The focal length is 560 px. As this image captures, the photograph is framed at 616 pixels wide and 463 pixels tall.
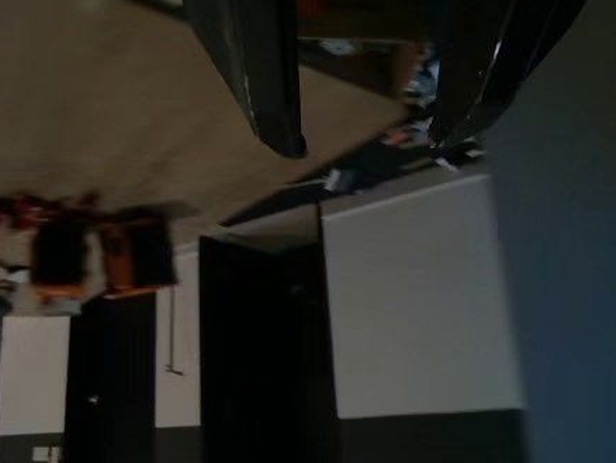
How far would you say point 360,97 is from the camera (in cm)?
43.5

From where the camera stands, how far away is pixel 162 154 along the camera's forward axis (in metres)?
0.494

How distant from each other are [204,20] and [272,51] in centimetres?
1.0

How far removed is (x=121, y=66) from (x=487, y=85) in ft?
1.080

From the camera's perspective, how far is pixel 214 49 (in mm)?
84

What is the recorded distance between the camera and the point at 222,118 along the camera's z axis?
444 millimetres

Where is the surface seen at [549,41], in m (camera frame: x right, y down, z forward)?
(0.033, -0.026, 0.076)

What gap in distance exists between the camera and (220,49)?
0.081 metres

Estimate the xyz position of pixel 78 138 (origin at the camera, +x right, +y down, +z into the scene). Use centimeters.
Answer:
(-18.6, -7.5, 45.2)

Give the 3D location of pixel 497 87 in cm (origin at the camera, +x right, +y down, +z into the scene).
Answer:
(2.9, -2.2, 8.5)

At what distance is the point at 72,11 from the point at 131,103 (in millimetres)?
96

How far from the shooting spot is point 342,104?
0.442 metres

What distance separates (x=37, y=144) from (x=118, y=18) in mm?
177

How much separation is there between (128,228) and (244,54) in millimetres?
563

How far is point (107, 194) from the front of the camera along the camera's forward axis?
0.572 metres

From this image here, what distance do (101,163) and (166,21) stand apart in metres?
0.207

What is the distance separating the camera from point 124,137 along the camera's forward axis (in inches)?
17.98

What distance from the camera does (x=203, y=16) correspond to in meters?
0.075
